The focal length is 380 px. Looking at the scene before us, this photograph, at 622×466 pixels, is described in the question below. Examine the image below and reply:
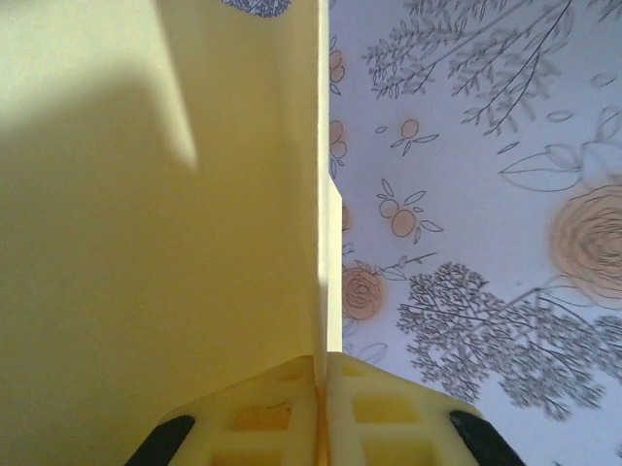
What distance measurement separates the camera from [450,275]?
0.525 ft

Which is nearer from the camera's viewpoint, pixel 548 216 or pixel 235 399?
pixel 235 399

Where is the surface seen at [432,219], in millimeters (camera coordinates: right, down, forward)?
(51, -6, 164)

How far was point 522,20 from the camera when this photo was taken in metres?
0.14

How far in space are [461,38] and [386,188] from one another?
0.07 meters

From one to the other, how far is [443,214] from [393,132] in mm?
45

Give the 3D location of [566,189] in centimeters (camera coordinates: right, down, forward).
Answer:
(8.9, -1.6, 13.3)

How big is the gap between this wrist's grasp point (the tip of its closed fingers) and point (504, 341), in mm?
91

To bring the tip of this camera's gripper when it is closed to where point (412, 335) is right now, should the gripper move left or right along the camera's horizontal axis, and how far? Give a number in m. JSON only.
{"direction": "right", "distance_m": 0.043}

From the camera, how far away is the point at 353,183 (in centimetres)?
18.9

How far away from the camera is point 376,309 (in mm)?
184

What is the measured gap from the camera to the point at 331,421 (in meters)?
0.06

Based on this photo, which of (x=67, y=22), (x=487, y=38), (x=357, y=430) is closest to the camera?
(x=357, y=430)

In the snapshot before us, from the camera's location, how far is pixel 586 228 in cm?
12.9

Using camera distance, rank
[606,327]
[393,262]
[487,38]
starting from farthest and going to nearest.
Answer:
[393,262]
[487,38]
[606,327]

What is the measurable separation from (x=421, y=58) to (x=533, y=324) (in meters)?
0.12

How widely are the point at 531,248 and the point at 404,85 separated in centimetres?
8.8

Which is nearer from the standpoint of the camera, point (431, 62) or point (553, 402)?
point (553, 402)

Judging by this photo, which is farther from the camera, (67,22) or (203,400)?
(67,22)

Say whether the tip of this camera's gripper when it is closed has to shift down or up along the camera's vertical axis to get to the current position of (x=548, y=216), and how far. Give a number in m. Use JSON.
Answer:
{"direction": "up", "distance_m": 0.040}

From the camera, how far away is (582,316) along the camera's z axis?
131mm

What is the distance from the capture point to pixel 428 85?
16.3cm

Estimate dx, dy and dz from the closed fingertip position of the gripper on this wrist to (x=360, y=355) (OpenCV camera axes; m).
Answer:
(0.021, 0.027, 0.097)

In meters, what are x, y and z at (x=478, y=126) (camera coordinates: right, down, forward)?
(0.066, -0.043, 0.151)

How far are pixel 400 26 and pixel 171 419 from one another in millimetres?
177

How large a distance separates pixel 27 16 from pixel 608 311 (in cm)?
19.0

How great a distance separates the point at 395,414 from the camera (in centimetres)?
7.1
